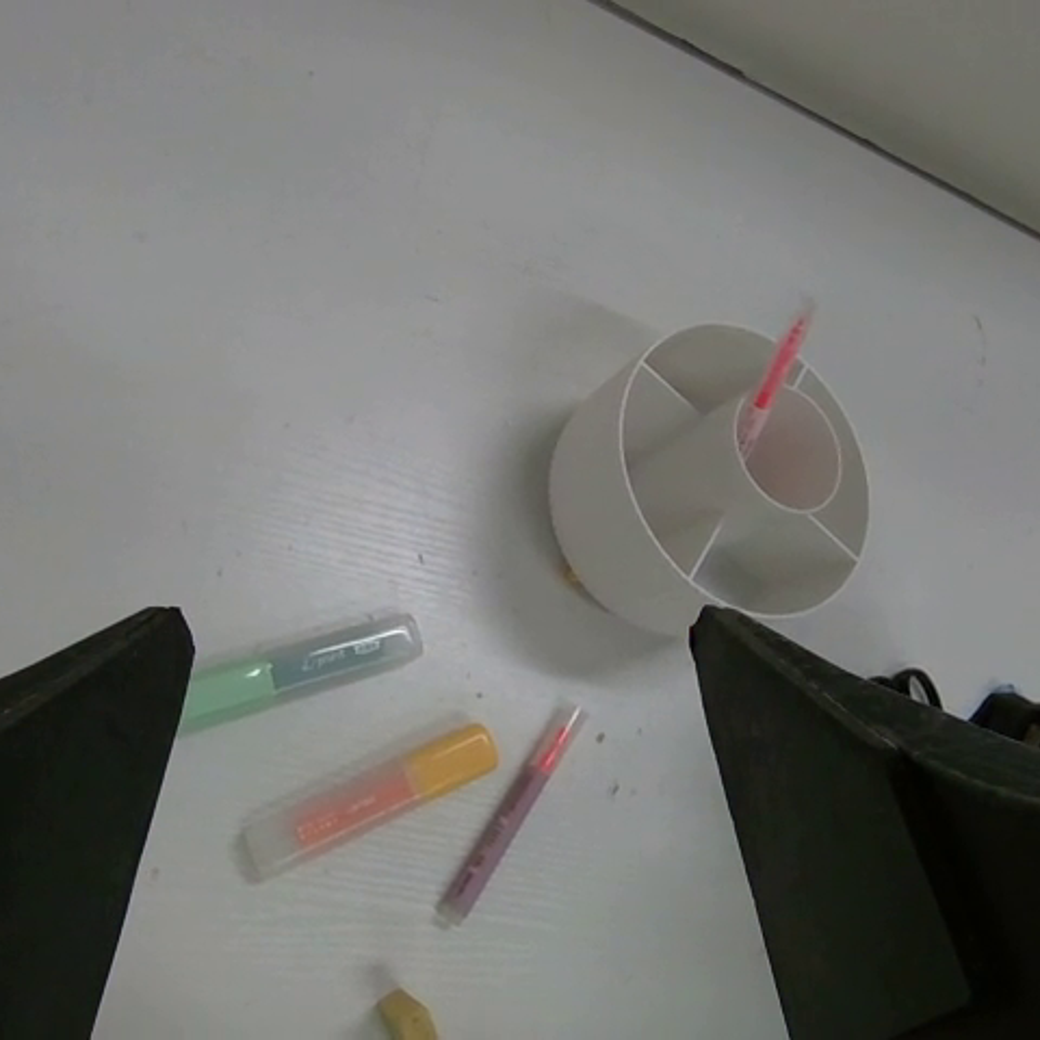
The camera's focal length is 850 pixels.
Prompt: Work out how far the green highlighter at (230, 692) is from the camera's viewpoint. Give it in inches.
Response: 14.1 inches.

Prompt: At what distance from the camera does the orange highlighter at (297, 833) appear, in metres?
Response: Depth: 0.357 metres.

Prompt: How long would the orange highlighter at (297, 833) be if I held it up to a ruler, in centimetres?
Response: 11.8 centimetres end to end.

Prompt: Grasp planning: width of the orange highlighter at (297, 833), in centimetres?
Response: About 2.2 centimetres.

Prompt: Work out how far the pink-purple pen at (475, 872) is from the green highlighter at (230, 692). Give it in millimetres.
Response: They're about 140 millimetres apart.

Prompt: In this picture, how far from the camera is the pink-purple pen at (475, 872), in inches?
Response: The pink-purple pen at (475, 872) sits about 15.3 inches away.

